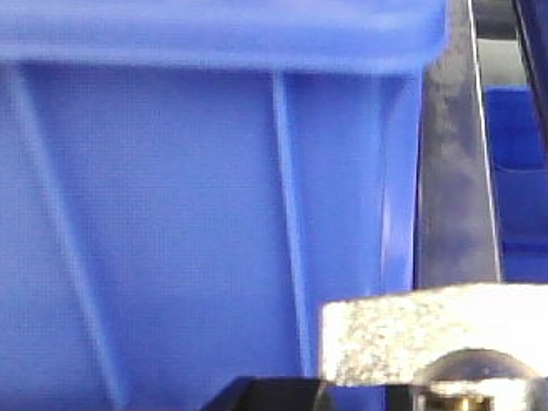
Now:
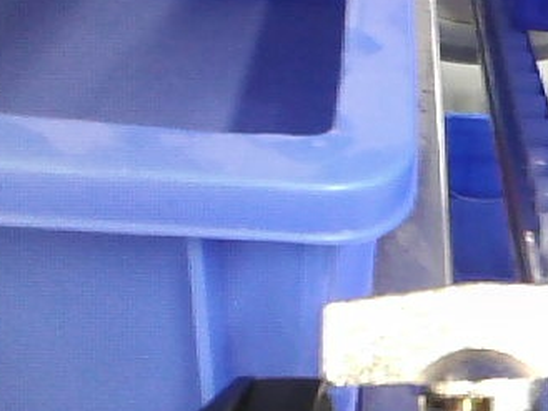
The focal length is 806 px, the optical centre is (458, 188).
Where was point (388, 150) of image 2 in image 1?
out of view
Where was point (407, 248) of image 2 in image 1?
[450, 162]
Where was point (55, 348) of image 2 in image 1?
[169, 188]
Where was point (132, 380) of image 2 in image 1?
[229, 217]
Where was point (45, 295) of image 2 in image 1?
[161, 137]
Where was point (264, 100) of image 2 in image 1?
hidden
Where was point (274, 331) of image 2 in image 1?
[340, 166]
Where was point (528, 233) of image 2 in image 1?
out of view
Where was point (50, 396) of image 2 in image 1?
[165, 235]
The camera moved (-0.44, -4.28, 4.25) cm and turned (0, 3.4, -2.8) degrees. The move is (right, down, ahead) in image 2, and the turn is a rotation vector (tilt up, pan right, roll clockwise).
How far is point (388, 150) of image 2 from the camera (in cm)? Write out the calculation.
In image 1: out of view, so can't triangulate
Depth ≈ 17.0 cm
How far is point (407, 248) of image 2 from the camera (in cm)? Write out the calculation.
In image 1: (450, 162)
Lens distortion: small
Corrected for the turn = (450, 162) rotated by (0, -3.4, 2.8) degrees = (403, 160)
Shift in y = 160 - 248 = -88 px
Pixels from centre = 160 - 188 = -28 px
Depth = (focal length * move down - pixels from centre * move ahead) / shift = (806 * (-4.28) - (-28) * 4.25) / (-88) = (-3449.68 - (-119)) / (-88) = -3330.68 / (-88) = 37.8 cm
